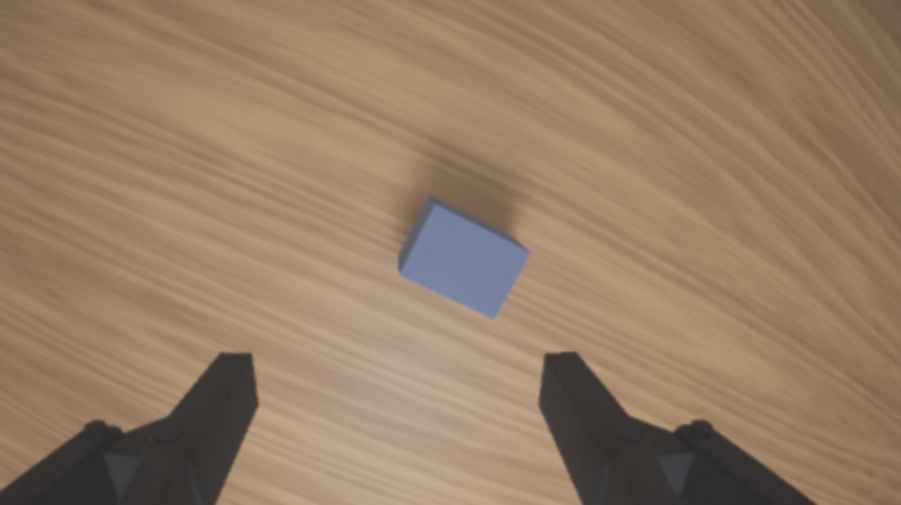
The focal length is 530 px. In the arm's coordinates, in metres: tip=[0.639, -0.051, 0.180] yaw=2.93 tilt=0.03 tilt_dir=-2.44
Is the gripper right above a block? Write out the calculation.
Block: at (461, 257)
Going straight down, the gripper lands at: (393, 242)
Error right in the image ≈ 0.030 m
Error up in the image ≈ 0.001 m
Image right, in the arm's axes = (cos(yaw), sin(yaw)) = (cos(2.93), sin(2.93)) = (-0.978, 0.210)
Image up, in the arm's axes = (-sin(yaw), cos(yaw)) = (-0.210, -0.978)
Move = error right × image right + error up × image up = 0.030 × (-0.978, 0.210) + 0.001 × (-0.210, -0.978) = (-0.030, 0.005) m
Goal = tip + move = (0.639, -0.051) + (-0.030, 0.005) = (0.609, -0.046) m
Length of the move = √((-0.030)² + 0.005²) = 0.030 m
Lined up (within 0.02 m)? 0.030 ≥ 0.02, so no
